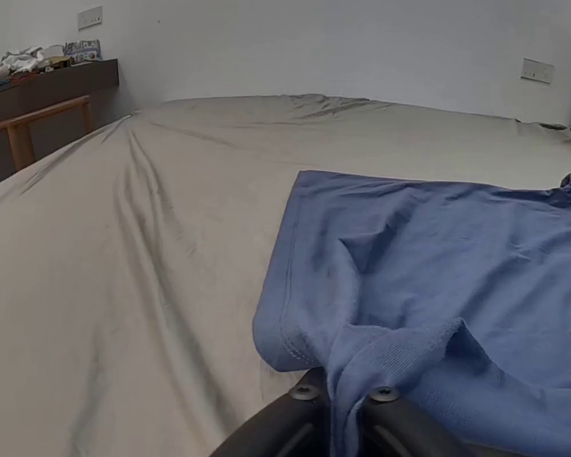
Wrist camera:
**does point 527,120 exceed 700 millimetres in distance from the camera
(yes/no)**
Yes.

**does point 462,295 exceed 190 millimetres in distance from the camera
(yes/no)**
Yes.

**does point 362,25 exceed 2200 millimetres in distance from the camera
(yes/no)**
No.

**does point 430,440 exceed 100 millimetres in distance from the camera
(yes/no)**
No.

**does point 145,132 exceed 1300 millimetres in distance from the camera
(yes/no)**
No.

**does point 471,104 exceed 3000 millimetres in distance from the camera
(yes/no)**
No.

